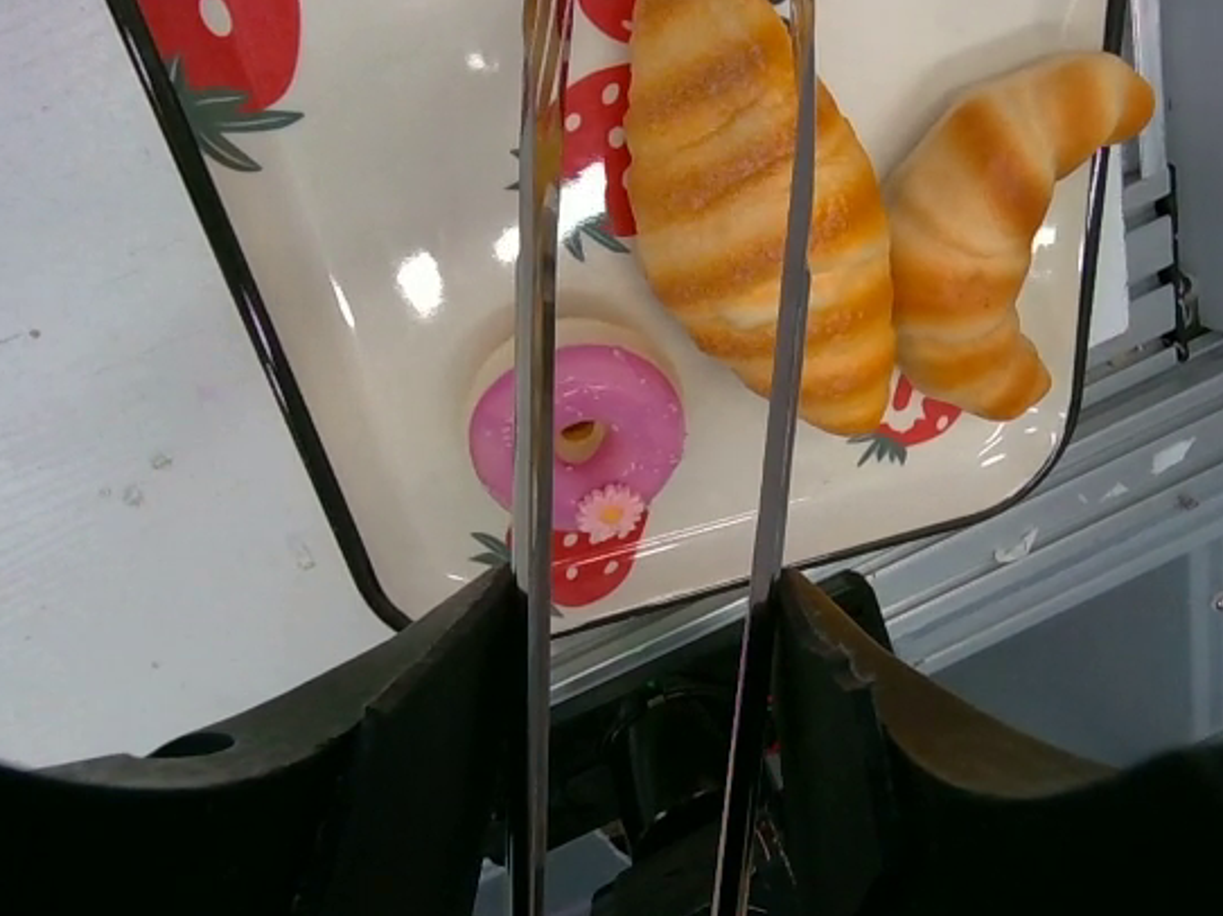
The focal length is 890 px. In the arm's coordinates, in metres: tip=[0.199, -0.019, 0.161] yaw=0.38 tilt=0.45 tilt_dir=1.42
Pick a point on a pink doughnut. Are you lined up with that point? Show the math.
Pink doughnut: pixel (576, 416)
Going straight down, the gripper lands at: (561, 349)
Error right in the picture: about 0.003 m
Error up in the picture: about -0.020 m
Picture right, in the arm's axes = (cos(yaw), sin(yaw)) = (cos(0.38), sin(0.38)) = (0.929, 0.371)
Picture up, in the arm's axes = (-sin(yaw), cos(yaw)) = (-0.371, 0.929)
Move = error right * picture right + error up * picture up = 0.003 * (0.929, 0.371) + (-0.020) * (-0.371, 0.929) = (0.010, -0.017) m
New position = tip + move = (0.199, -0.019) + (0.010, -0.017) = (0.209, -0.036) m
Length of the move = sqrt(0.010^2 + (-0.017)^2) = 0.01972 m
Lined up (within 0.02 m)? 0.01972 < 0.02, so yes
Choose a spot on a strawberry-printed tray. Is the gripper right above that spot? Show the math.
Strawberry-printed tray: pixel (366, 208)
Going straight down, the gripper lands at: (561, 349)
Error right in the picture: about -0.050 m
Error up in the picture: about 0.036 m
Picture right, in the arm's axes = (cos(yaw), sin(yaw)) = (cos(0.38), sin(0.38)) = (0.929, 0.371)
Picture up, in the arm's axes = (-sin(yaw), cos(yaw)) = (-0.371, 0.929)
Move = error right * picture right + error up * picture up = -0.050 * (0.929, 0.371) + 0.036 * (-0.371, 0.929) = (-0.060, 0.015) m
New position = tip + move = (0.199, -0.019) + (-0.060, 0.015) = (0.139, -0.004) m
Length of the move = sqrt((-0.060)^2 + 0.015^2) = 0.062 m
Lined up (within 0.02 m)? 0.062 >= 0.02, so no
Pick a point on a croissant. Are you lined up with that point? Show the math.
Croissant: pixel (752, 186)
Going straight down, the gripper lands at: (561, 349)
Error right in the picture: about 0.048 m
Error up in the picture: about 0.047 m
Picture right, in the arm's axes = (cos(yaw), sin(yaw)) = (cos(0.38), sin(0.38)) = (0.929, 0.371)
Picture up, in the arm's axes = (-sin(yaw), cos(yaw)) = (-0.371, 0.929)
Move = error right * picture right + error up * picture up = 0.048 * (0.929, 0.371) + 0.047 * (-0.371, 0.929) = (0.027, 0.061) m
New position = tip + move = (0.199, -0.019) + (0.027, 0.061) = (0.226, 0.042) m
Length of the move = sqrt(0.027^2 + 0.061^2) = 0.067 m
Lined up (within 0.02 m)? 0.067 >= 0.02, so no
